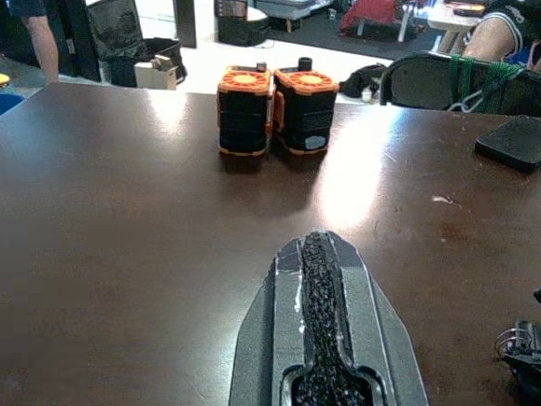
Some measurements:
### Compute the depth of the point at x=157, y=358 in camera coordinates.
That's 21.8 cm.

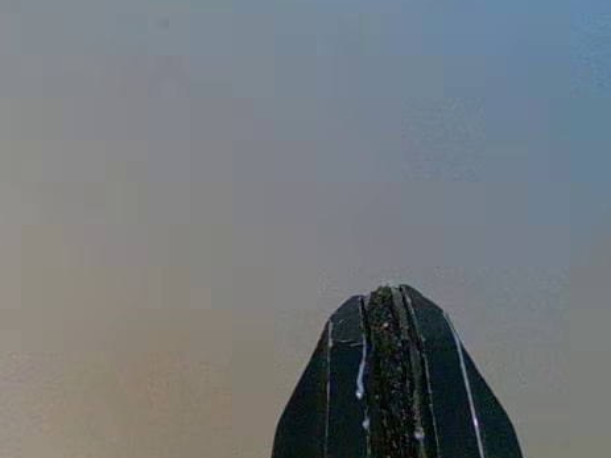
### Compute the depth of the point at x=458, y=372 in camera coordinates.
That's 7.6 cm.

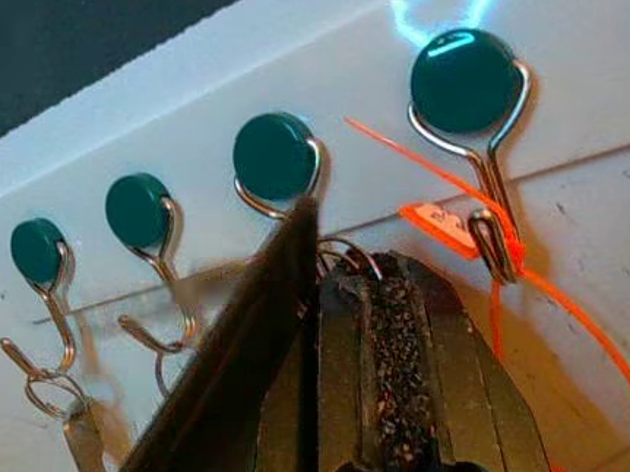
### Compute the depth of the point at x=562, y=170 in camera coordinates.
That's 10.5 cm.

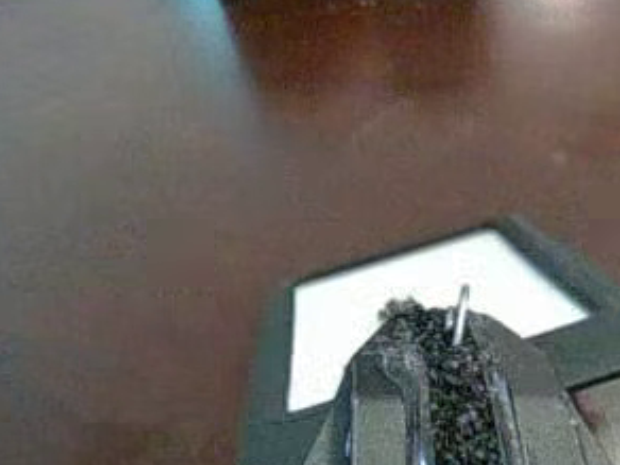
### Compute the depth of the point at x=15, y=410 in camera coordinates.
That's 20.9 cm.

